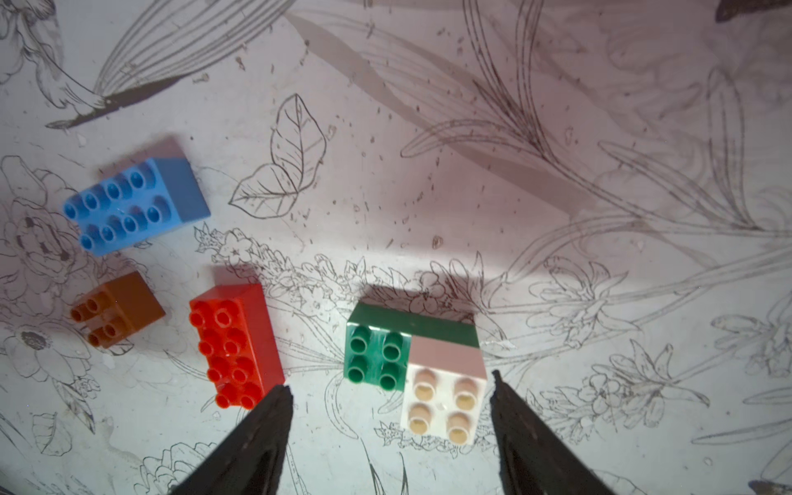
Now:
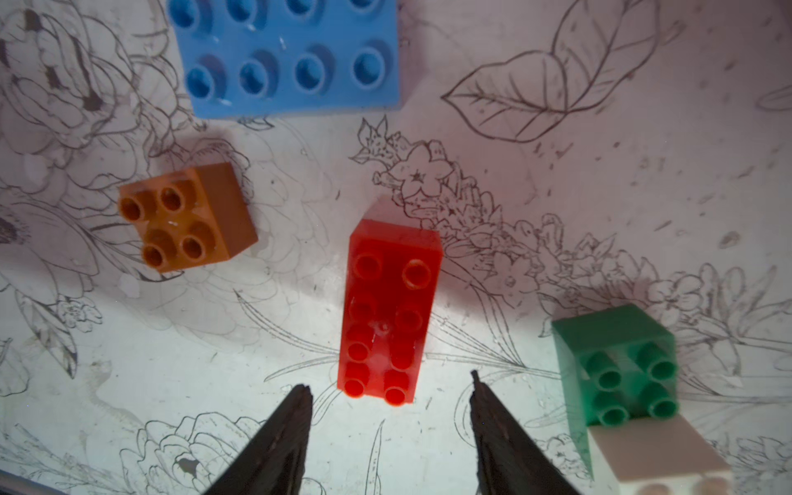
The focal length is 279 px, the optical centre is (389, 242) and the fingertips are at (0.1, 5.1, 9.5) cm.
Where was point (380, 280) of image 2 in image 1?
[206, 326]
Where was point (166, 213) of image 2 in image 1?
[94, 313]
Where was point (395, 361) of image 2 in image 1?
[237, 377]
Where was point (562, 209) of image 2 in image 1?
[324, 249]
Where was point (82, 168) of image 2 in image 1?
[68, 293]
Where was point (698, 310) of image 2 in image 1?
[446, 295]
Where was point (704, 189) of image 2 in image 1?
[401, 214]
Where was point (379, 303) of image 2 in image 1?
[212, 342]
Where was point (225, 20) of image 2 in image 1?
[88, 209]
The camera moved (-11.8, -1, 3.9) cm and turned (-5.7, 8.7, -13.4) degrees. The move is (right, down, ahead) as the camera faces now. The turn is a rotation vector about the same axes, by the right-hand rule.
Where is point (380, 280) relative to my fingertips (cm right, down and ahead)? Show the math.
Same point in image 1: (206, 326)
Lens distortion: small
Corrected for the turn = (206, 326) rotated by (5.7, -8.7, 13.4) degrees = (129, 251)
Disparity in x = 129 - 380 = -251 px
Pixels from centre = 129 - 389 = -260 px
Depth = (focal length * move right - pixels from centre * move ahead) / disparity = (279 * (-11.8) - (-260) * 3.9) / (-251) = (-3292.2 - (-1014)) / (-251) = -2278.2 / (-251) = 9.1 cm
Right of the camera = (x - centre x) * depth / focal length = (380 - 389) * 9.1 / 279 = -0.3 cm
Down from the camera = (y - centre y) * depth / focal length = (280 - 242) * 9.1 / 279 = 1.2 cm
Offset = (right, down, depth) - fingertips = (-0.3, 1.2, 9.1) - (0.1, 5.1, 9.5) = (-0.4, -3.9, -0.4) cm
Would closing now pinch that exact spot? no
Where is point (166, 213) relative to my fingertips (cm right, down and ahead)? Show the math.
Same point in image 1: (94, 313)
Lens distortion: small
Corrected for the turn = (94, 313) rotated by (5.7, -8.7, 13.4) degrees = (-18, 207)
Disparity in x = -18 - 166 = -184 px
Pixels from centre = -18 - 389 = -407 px
Depth = (focal length * move right - pixels from centre * move ahead) / disparity = (279 * (-11.8) - (-407) * 3.9) / (-184) = (-3292.2 - (-1587.3)) / (-184) = -1704.9 / (-184) = 9.3 cm
Right of the camera = (x - centre x) * depth / focal length = (166 - 389) * 9.3 / 279 = -7.4 cm
Down from the camera = (y - centre y) * depth / focal length = (213 - 242) * 9.3 / 279 = -1.0 cm
Offset = (right, down, depth) - fingertips = (-7.4, -1.0, 9.3) - (0.1, 5.1, 9.5) = (-7.5, -6.1, -0.2) cm
Would closing now pinch that exact spot? no
